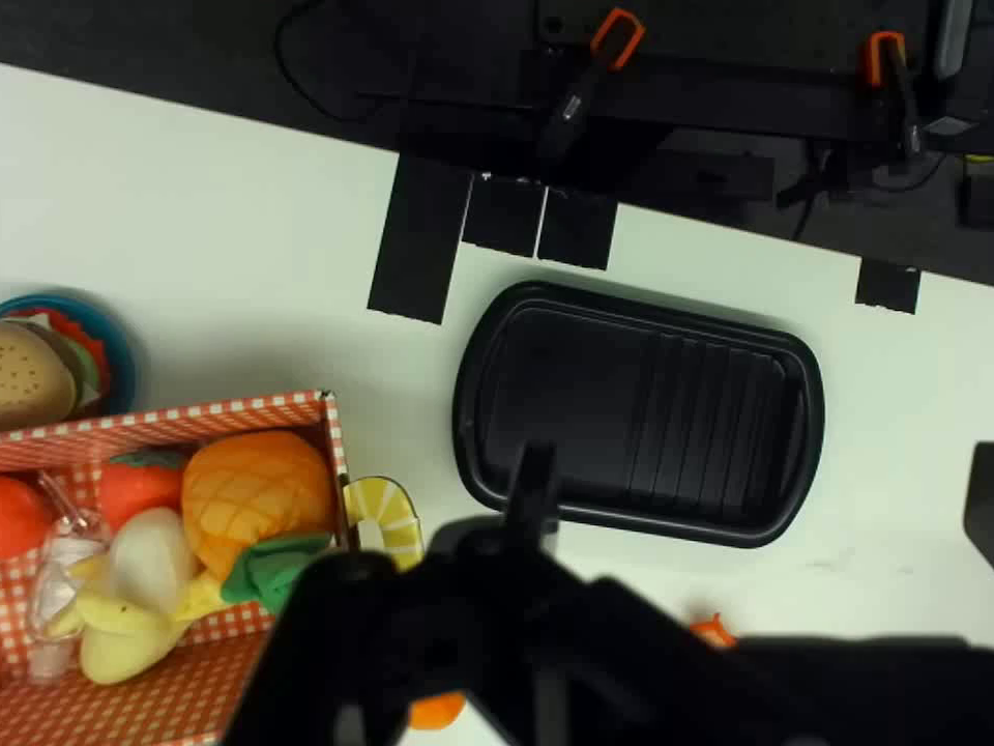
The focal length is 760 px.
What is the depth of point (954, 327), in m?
0.577
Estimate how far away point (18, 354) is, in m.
0.414
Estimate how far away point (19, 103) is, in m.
0.466
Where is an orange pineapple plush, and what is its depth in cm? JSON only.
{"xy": [255, 496], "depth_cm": 40.4}
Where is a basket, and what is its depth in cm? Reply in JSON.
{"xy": [155, 425], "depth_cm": 39.4}
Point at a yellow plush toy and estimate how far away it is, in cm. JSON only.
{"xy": [128, 646], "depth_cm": 42.3}
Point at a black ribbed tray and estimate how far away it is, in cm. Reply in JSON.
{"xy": [639, 414], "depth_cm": 52.7}
